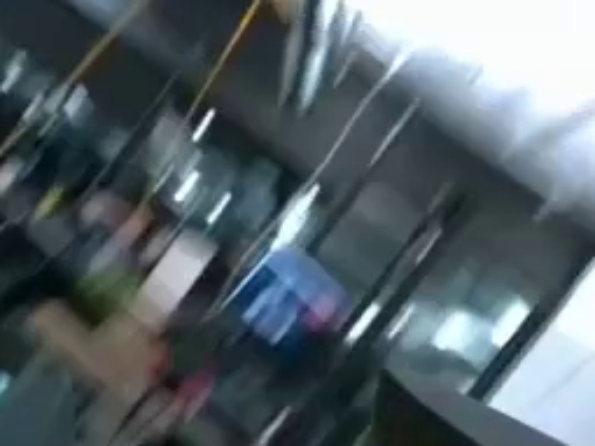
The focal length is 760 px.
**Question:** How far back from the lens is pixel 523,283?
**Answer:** 14.0 ft

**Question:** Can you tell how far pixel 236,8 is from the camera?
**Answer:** 14.1 ft

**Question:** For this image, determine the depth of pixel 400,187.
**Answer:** 14.0 ft

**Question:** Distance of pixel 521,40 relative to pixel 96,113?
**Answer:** 7.1 ft

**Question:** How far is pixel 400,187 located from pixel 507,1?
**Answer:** 3.5 ft

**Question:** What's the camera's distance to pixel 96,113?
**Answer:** 13.6 ft

